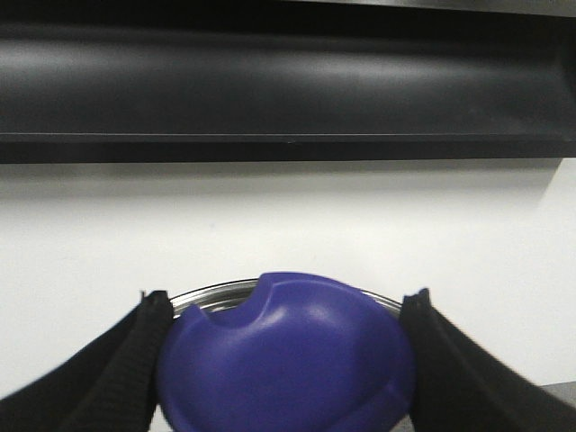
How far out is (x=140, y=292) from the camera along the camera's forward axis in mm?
421

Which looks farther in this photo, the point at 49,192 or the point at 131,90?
the point at 49,192

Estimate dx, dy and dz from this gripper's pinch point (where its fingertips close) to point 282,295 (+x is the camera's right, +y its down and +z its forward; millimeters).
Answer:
(-1, -6, 5)

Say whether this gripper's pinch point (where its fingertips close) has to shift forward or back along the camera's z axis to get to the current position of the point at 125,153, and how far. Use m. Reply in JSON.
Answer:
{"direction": "forward", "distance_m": 0.212}

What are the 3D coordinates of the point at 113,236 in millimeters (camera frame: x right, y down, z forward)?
(-159, 35, 405)

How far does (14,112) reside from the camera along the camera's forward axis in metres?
0.325

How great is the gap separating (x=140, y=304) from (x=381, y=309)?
61 millimetres

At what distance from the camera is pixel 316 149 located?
0.357 metres

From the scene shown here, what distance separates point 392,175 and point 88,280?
30.7 centimetres

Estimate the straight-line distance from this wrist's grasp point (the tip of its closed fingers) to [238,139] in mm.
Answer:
240

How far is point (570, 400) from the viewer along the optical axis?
52.6cm

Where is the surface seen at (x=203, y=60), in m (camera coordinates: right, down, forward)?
(-0.067, -0.108, 0.351)

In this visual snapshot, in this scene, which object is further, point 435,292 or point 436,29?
point 435,292

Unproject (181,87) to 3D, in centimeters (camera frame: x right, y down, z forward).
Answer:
(-8.4, -8.6, 34.7)

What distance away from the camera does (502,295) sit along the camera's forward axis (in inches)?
19.92

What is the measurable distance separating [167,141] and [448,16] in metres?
0.263

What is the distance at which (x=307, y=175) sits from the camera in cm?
42.9

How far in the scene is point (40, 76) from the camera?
0.329 metres

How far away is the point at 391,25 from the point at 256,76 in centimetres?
12.6

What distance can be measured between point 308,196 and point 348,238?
6.3 cm

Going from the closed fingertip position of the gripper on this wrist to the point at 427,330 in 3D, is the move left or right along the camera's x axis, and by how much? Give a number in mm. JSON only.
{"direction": "right", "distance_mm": 30}

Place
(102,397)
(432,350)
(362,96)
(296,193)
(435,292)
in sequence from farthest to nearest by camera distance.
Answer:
(435,292) → (296,193) → (362,96) → (432,350) → (102,397)

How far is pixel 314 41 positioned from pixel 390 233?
0.682 feet

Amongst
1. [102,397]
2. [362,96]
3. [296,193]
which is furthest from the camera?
[296,193]

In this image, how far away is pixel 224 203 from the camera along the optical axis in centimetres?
41.9

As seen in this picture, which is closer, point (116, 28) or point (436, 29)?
point (116, 28)

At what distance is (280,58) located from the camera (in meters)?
0.362
